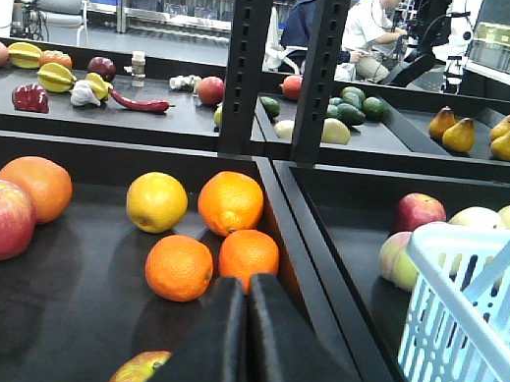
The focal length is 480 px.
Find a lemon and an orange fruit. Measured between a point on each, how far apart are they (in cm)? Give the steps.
Lemon: at (155, 196), depth: about 64.1 cm
Orange fruit: at (46, 182), depth: about 62.8 cm
Gap in the image plane: about 13.9 cm
Depth gap = 64.1 - 62.8 = 1.3 cm
Distance = sqrt(gap in the image plane^2 + depth gap^2) = sqrt(13.9^2 + 1.3^2) = 14.0 cm
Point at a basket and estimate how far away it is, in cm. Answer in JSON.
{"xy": [485, 356], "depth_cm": 32.0}
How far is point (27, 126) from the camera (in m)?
0.849
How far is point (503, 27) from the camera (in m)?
2.580
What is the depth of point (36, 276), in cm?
55.5
